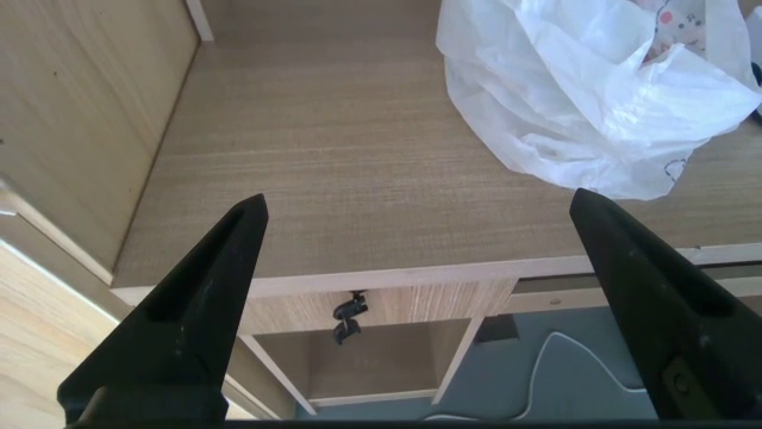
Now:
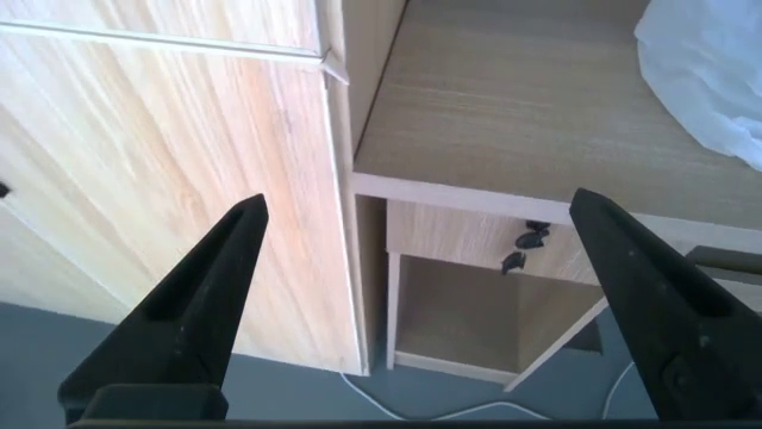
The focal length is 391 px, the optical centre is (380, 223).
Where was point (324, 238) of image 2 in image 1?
hidden
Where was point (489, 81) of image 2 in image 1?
[285, 130]
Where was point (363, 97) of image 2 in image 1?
[107, 193]
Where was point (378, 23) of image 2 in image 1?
[112, 98]
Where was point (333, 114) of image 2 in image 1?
[26, 246]
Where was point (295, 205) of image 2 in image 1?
[65, 332]
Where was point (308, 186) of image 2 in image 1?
[62, 314]
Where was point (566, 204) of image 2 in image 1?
[364, 271]
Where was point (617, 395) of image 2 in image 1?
[539, 378]
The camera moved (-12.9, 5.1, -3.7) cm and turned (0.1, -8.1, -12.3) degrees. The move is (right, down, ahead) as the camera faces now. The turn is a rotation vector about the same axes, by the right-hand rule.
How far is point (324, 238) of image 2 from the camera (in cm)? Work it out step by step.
In image 1: hidden, so can't triangulate
Depth ≈ 39.9 cm
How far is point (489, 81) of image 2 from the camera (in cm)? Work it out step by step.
In image 1: (285, 130)
Lens distortion: small
Corrected for the turn = (285, 130) rotated by (-0.1, 8.1, 12.3) degrees = (363, 121)
Parallax in x = 363 - 489 = -126 px
Pixels from centre = 363 - 380 = -17 px
Depth = (focal length * move right - pixels from centre * move ahead) / parallax = (391 * (-12.9) - (-17) * (-3.7)) / (-126) = (-5043.9 - 62.9) / (-126) = -5106.8 / (-126) = 40.5 cm
